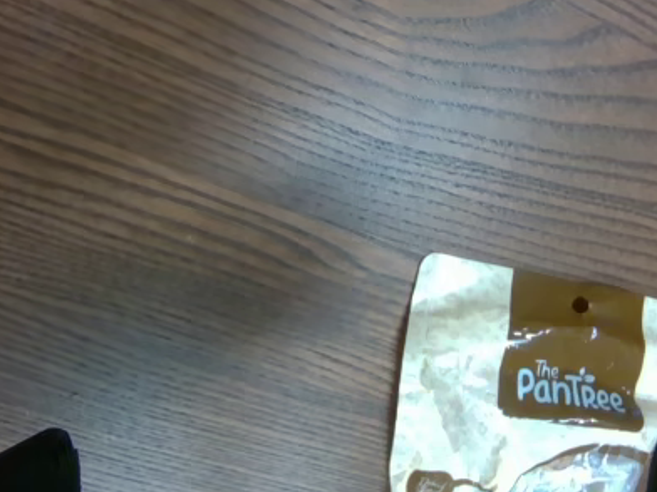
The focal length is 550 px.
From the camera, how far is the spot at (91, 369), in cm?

roughly 23.1cm

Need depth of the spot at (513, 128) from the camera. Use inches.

roughly 9.2in

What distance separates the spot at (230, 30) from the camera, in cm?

roughly 21.4cm

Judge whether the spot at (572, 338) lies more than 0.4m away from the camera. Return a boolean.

false

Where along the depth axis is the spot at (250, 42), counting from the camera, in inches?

roughly 8.5in

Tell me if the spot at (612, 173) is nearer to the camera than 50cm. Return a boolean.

true

